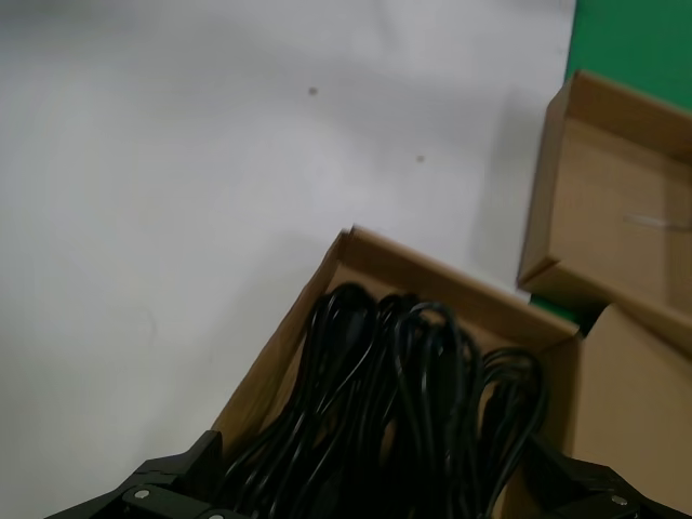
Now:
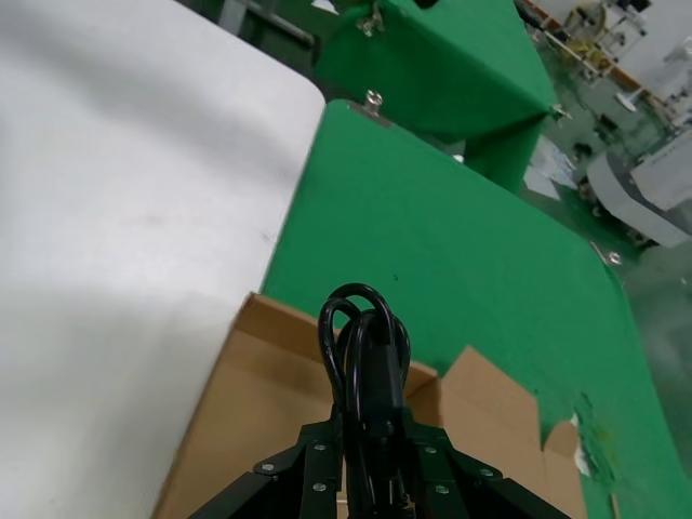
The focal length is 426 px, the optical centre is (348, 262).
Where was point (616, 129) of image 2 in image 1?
out of view
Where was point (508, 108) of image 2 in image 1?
out of view
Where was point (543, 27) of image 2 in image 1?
out of view
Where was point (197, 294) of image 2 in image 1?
[521, 86]
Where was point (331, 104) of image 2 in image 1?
out of view
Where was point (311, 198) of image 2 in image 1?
[589, 20]
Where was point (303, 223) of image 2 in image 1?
[586, 40]
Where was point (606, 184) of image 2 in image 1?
out of view
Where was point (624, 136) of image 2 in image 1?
out of view
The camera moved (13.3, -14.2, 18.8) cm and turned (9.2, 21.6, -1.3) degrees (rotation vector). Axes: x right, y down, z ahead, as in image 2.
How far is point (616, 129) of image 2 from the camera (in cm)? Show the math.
In image 1: out of view, so can't triangulate
Depth ≈ 421.2 cm
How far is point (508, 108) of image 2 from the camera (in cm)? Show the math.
In image 1: out of view, so can't triangulate
Depth ≈ 112.3 cm
